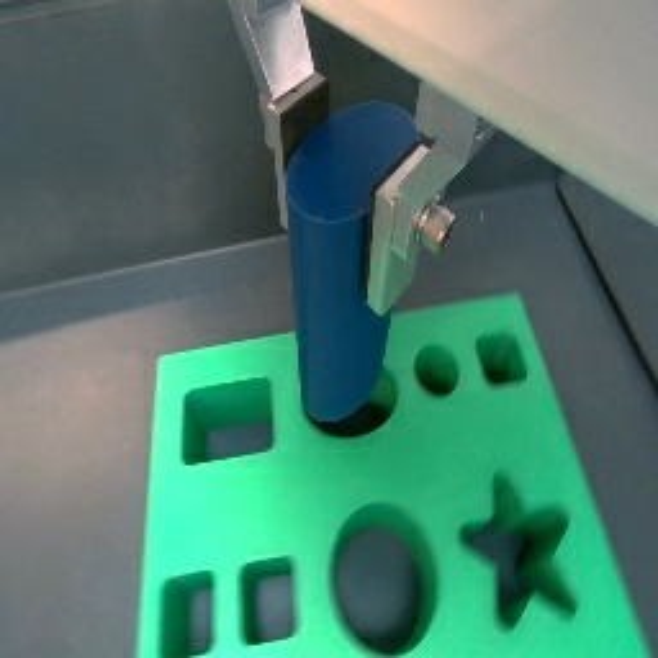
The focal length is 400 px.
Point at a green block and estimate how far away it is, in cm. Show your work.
Location: (471, 443)
Edge pixels: (152, 476), (582, 476)
Size in pixels = 582 - 152 = 430 px
Physical size ≈ 22.8 cm
Distance from the camera = focal length × physical size / size in pixels = 400 × 22.8 / 430 = 21.2 cm
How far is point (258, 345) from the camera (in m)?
0.25
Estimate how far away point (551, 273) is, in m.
0.32
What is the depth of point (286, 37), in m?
0.12
